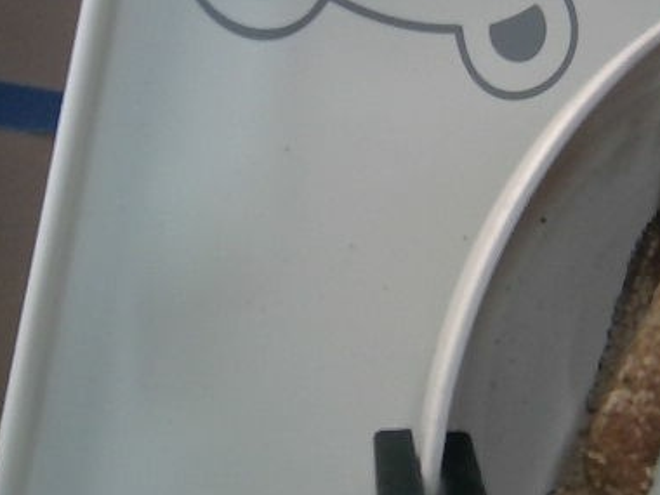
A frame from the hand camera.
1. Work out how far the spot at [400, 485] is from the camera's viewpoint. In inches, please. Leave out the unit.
5.4
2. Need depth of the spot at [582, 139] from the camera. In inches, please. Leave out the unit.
7.5
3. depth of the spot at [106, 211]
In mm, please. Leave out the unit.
184
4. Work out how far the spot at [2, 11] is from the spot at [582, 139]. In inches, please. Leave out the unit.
5.3
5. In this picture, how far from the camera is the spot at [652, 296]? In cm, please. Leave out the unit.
19.1
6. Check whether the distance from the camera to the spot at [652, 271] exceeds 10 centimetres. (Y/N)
Y
